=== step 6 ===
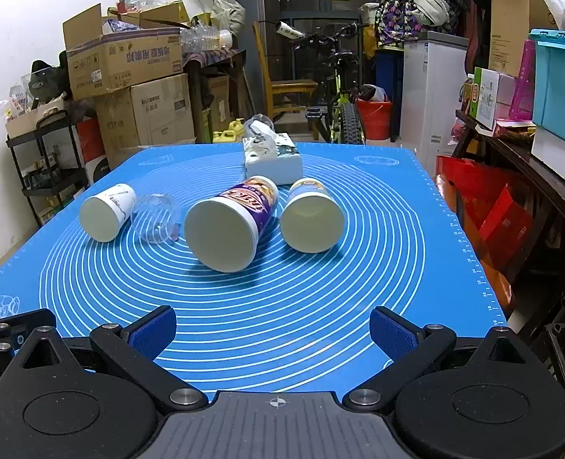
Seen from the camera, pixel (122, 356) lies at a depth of 3 inches.
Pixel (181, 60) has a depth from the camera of 47 inches.
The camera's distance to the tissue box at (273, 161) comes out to 18 inches.
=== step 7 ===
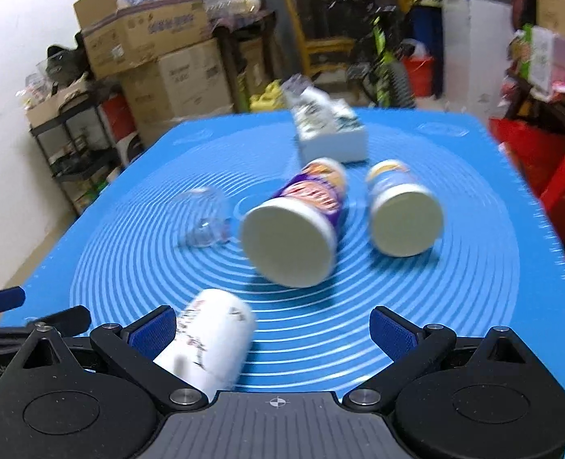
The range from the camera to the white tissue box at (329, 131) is 15 inches.
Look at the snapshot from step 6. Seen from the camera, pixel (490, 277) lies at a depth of 25 inches.
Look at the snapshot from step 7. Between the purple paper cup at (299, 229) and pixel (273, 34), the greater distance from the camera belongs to pixel (273, 34).
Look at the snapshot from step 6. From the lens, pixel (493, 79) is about 30 inches away.
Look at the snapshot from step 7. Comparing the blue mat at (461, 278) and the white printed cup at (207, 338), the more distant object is the blue mat.
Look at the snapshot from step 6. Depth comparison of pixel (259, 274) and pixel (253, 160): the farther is pixel (253, 160).
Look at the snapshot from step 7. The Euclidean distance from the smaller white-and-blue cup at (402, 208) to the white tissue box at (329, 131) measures 7 inches.
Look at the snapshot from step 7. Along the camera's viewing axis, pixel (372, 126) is 19 inches out.
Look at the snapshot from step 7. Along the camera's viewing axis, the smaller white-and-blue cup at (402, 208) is 9 inches out.
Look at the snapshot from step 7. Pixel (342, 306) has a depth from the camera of 9 inches.
